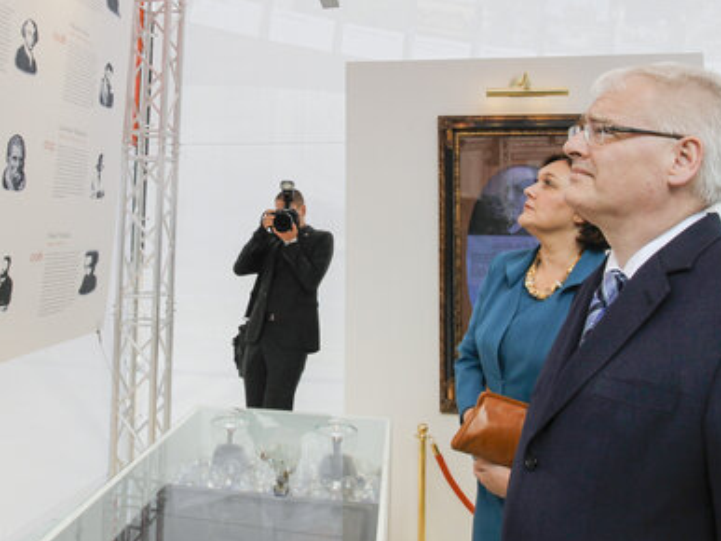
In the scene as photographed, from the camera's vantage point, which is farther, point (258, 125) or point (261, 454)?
point (258, 125)

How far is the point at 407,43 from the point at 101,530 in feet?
19.0

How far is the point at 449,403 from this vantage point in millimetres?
3474

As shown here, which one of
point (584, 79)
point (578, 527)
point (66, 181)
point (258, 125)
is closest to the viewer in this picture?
point (578, 527)

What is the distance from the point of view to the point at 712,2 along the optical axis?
6.24 m

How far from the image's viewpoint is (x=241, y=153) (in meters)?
5.81

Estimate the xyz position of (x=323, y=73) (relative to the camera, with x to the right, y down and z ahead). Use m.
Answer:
(-0.42, -2.09, 5.86)

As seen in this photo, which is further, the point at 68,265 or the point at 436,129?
the point at 436,129

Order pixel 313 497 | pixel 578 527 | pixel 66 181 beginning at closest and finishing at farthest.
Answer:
pixel 578 527, pixel 313 497, pixel 66 181

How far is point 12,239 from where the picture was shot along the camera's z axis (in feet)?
8.05

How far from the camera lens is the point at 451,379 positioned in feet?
11.4

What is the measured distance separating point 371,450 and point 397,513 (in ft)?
4.50

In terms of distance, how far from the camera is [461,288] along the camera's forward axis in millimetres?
3465

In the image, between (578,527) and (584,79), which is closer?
(578,527)

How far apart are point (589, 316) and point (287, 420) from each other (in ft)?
5.02

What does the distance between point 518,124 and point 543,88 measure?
258 millimetres

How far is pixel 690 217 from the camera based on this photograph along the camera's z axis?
1123mm

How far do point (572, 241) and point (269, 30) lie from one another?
15.4 feet

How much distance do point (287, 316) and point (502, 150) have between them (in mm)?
1732

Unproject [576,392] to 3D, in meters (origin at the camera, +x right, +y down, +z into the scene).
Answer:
(0.37, 0.21, 1.04)

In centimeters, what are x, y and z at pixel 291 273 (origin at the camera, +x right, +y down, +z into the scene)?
(-49, 1, 385)

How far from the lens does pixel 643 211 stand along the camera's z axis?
3.72ft

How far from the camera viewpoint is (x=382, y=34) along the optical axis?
20.2ft
